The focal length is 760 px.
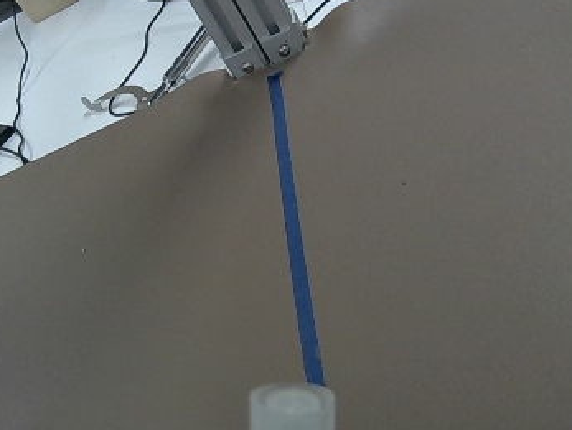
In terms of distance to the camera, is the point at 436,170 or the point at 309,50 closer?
the point at 436,170

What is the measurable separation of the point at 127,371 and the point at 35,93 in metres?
0.703

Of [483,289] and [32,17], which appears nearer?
[483,289]

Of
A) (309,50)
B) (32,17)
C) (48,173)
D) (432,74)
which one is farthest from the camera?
(32,17)

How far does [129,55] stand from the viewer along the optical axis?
3.302ft

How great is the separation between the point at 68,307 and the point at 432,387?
0.906 feet

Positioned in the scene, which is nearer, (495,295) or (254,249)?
(495,295)

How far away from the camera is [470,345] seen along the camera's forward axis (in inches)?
14.93

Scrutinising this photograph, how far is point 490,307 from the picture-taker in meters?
0.389

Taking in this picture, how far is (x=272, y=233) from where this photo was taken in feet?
1.612

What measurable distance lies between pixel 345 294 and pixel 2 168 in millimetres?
664

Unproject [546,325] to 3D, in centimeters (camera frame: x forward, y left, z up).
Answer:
(37.0, -12.2, -5.2)

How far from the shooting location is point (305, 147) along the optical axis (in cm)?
53.4

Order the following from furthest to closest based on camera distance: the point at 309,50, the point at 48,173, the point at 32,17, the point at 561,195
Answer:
the point at 32,17
the point at 48,173
the point at 309,50
the point at 561,195

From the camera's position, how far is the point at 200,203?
21.44 inches

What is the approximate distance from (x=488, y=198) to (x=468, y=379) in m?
0.113

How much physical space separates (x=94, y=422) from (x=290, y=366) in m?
0.129

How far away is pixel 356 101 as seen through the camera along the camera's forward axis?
542 mm

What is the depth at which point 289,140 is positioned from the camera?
0.547 metres

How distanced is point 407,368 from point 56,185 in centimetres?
38.5

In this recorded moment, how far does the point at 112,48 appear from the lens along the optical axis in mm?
1042

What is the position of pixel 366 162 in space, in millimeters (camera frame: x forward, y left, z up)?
(497, -52, 34)

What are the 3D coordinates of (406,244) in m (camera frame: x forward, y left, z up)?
(0.437, -0.068, -0.017)
